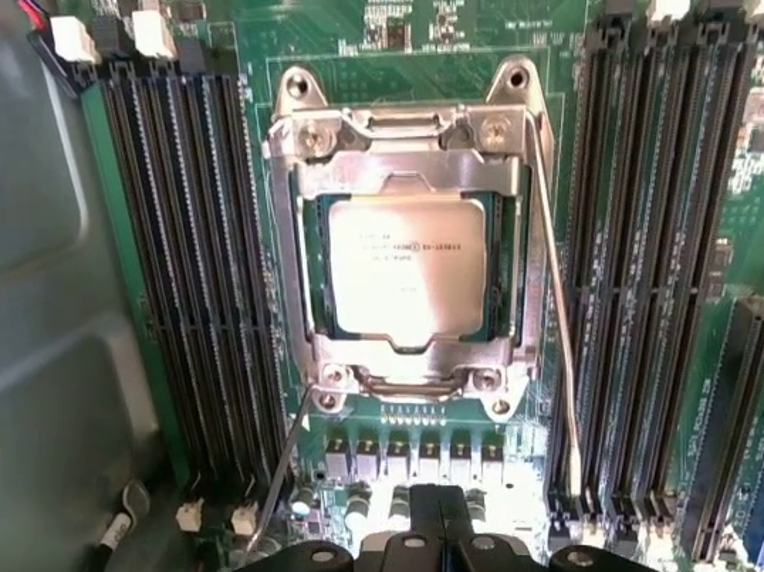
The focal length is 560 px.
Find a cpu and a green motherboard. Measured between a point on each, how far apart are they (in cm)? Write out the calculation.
Cpu: at (405, 267), depth: about 15.6 cm
Green motherboard: at (408, 41), depth: about 13.9 cm
Difference across the image: about 5.4 cm
Depth difference = 15.6 - 13.9 = 1.7 cm
Total distance = sqrt(difference across the image^2 + depth difference^2) = sqrt(5.4^2 + 1.7^2) = 5.7 cm
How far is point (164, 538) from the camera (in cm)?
20.9
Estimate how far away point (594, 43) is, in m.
0.127
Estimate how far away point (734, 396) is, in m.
0.159
